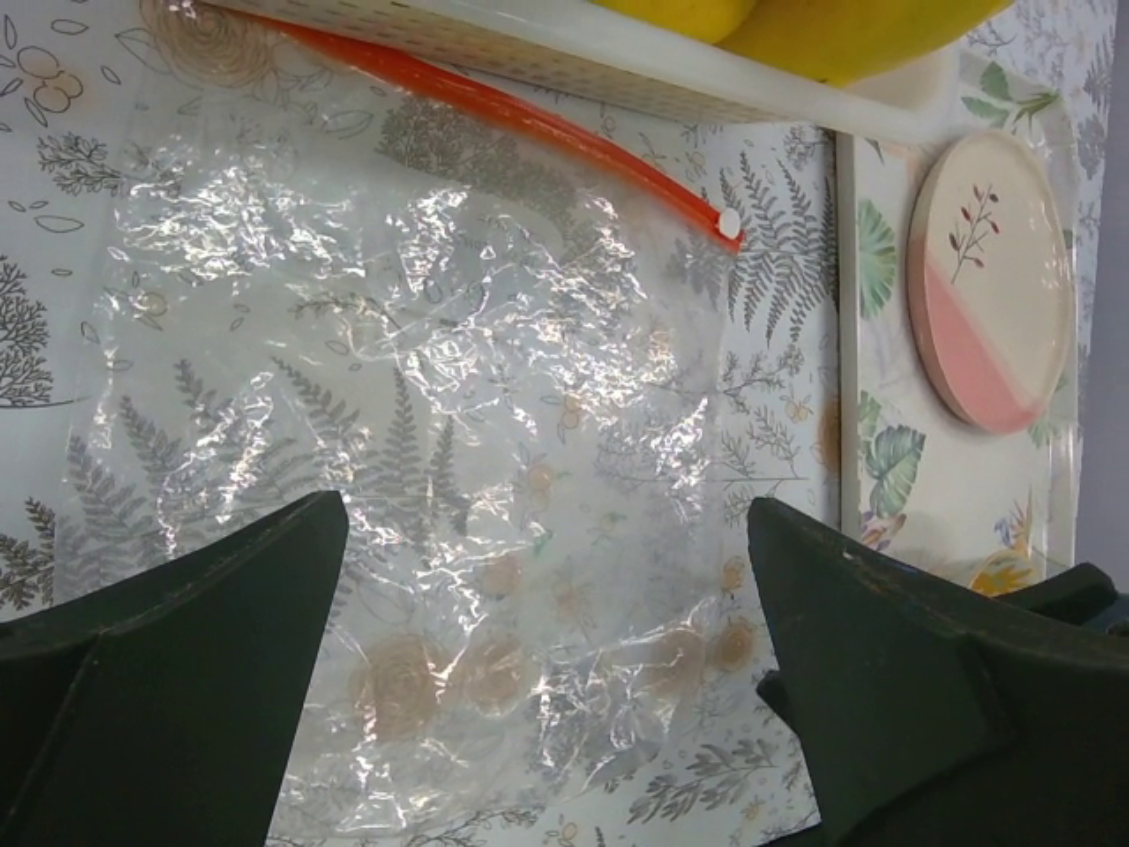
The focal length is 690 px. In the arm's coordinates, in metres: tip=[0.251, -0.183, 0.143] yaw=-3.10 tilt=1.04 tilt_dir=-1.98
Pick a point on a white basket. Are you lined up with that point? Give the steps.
White basket: at (570, 44)
Going straight down, the gripper lands at: (344, 483)
Offset right in the picture ≈ 0.018 m
Offset up in the picture ≈ 0.115 m
Picture right, in the arm's axes = (cos(yaw), sin(yaw)) = (cos(-3.10), sin(-3.10)) = (-0.999, -0.042)
Picture up, in the arm's axes = (-sin(yaw), cos(yaw)) = (0.042, -0.999)
Move = offset right × picture right + offset up × picture up = 0.018 × (-0.999, -0.042) + 0.115 × (0.042, -0.999) = (-0.013, -0.116) m
Goal = tip + move = (0.251, -0.183) + (-0.013, -0.116) = (0.238, -0.299) m
Length of the move = √((-0.013)² + (-0.116)²) = 0.117 m
Lined up (within 0.02 m)? 0.117 ≥ 0.02, so no
